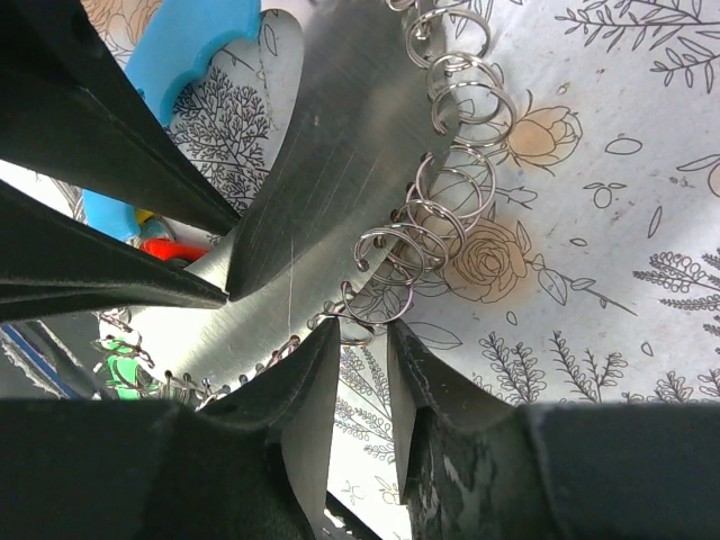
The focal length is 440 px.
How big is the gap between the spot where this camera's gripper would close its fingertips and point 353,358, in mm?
16

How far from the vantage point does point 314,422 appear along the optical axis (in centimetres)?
8.5

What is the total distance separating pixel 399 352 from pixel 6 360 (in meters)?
0.247

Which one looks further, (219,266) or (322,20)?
(219,266)

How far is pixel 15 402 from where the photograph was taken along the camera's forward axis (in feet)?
0.114

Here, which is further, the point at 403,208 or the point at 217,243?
the point at 217,243

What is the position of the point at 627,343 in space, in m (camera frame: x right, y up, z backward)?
(0.075, -0.020, -0.125)

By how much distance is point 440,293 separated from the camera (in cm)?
14.3

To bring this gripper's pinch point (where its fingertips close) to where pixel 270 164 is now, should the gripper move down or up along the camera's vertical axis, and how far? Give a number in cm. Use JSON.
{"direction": "up", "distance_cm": 5.8}

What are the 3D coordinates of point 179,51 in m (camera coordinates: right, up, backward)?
(-0.064, 0.078, -0.152)

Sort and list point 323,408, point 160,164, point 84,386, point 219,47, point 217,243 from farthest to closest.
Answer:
point 84,386, point 217,243, point 219,47, point 160,164, point 323,408

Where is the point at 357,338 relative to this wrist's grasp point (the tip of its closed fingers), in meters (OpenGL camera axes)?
(-0.002, -0.004, -0.009)

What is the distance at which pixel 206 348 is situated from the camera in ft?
0.576

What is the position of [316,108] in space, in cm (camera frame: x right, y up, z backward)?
(-1.6, 5.5, -14.5)

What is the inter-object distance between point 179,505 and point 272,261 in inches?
5.00

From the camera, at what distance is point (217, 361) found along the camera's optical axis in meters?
0.175

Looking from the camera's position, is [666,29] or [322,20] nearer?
[666,29]

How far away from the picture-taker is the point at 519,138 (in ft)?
0.410

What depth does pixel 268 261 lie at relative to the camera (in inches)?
6.22

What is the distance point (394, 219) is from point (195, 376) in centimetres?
10.7

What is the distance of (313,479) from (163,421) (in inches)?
2.31

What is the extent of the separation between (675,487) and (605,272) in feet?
0.345

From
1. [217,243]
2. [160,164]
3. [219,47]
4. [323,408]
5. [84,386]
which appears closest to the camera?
[323,408]

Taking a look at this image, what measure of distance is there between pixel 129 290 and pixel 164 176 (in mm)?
37

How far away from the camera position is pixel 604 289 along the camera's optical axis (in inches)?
4.90

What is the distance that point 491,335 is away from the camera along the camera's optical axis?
0.140 metres

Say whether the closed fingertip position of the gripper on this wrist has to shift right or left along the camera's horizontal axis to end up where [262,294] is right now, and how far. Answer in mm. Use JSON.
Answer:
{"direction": "left", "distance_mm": 36}
